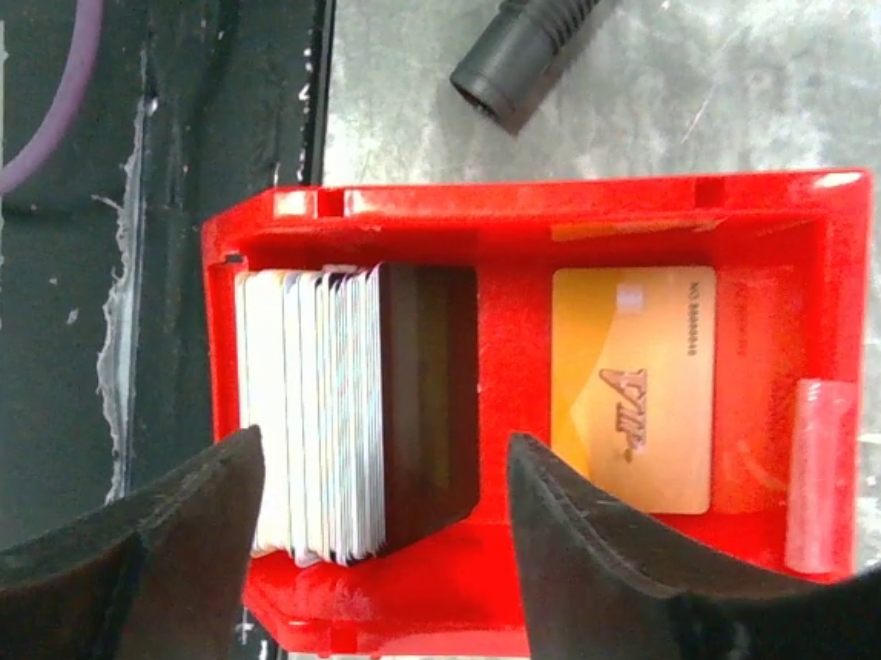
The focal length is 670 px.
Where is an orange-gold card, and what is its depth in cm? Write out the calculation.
Pixel: (631, 312)
Edges: (553, 388), (712, 390)
Apparent size = sqrt((712 - 553)^2 + (390 - 388)^2) = 159 px
Physical size ≈ 5.3 cm
Depth = focal length * physical size / apparent size = 670 * 5.3 / 159 = 22.3 cm
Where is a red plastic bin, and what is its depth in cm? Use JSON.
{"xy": [771, 227], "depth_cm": 16.5}
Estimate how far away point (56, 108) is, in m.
0.250
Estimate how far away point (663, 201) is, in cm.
15.3
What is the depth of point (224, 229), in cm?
18.7
